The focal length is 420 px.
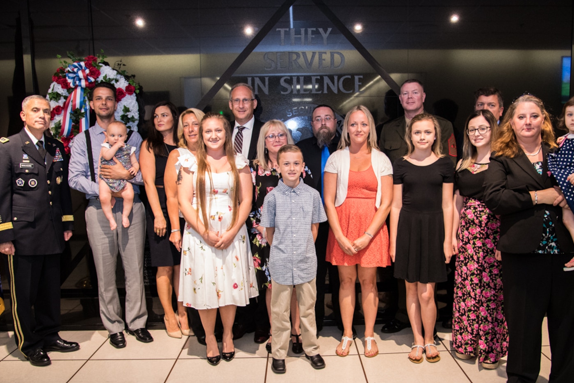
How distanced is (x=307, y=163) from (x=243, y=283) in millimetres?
1052

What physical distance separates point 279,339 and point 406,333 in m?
1.19

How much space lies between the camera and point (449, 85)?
400 cm

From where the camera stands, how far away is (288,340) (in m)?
2.91

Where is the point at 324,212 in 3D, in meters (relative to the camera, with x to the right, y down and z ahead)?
(0.27, 0.15, 2.99)

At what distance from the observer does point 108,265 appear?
11.2ft

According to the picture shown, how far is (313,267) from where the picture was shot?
2.89 meters

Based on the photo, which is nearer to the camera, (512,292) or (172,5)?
(512,292)

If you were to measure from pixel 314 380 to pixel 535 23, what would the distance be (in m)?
3.79

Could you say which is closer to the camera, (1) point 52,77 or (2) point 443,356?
(2) point 443,356

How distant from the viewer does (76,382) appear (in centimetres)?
286

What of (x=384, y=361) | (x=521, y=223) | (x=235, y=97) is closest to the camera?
(x=521, y=223)

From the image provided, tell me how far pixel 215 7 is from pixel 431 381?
3.65 metres

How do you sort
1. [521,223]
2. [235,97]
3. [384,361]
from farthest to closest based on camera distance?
[235,97] > [384,361] > [521,223]

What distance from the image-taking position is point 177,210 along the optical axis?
330 cm

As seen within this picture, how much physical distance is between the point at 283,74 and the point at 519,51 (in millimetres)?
2256

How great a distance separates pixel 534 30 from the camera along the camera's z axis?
4.01 meters

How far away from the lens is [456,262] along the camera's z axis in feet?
9.89

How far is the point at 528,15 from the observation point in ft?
13.1

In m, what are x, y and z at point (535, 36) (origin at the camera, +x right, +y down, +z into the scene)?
(2.37, -1.47, 4.01)

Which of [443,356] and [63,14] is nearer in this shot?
[443,356]

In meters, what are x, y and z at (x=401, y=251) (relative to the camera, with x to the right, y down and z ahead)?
(0.83, 0.43, 3.02)

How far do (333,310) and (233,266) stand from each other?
1180 millimetres
